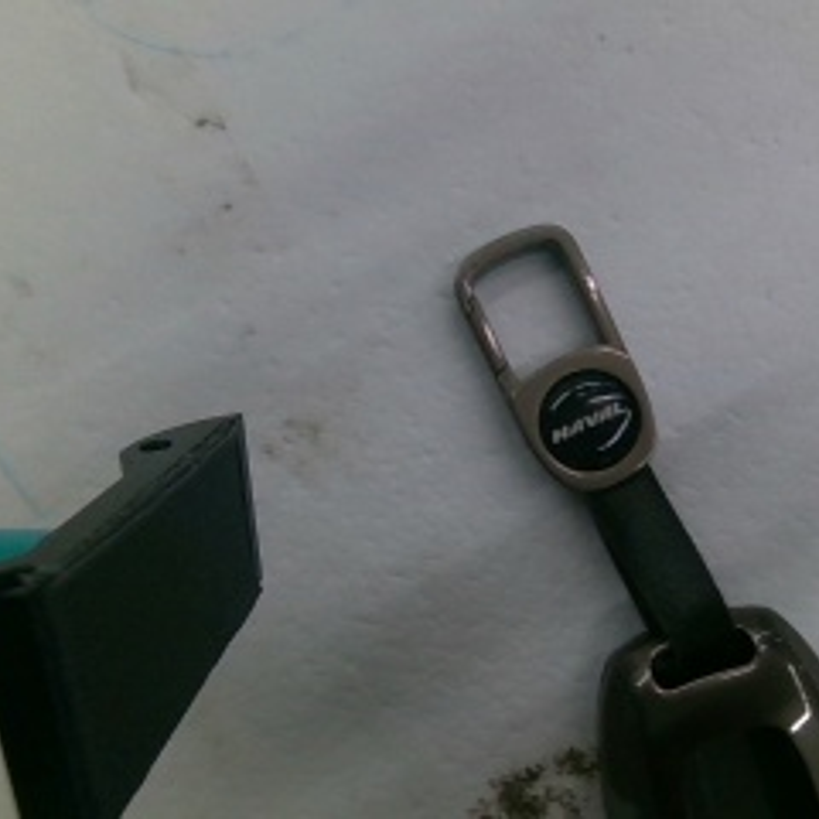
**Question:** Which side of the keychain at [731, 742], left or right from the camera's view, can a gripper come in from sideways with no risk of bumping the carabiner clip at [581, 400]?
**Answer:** Right.

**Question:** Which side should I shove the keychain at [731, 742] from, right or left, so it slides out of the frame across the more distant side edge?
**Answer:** Right.

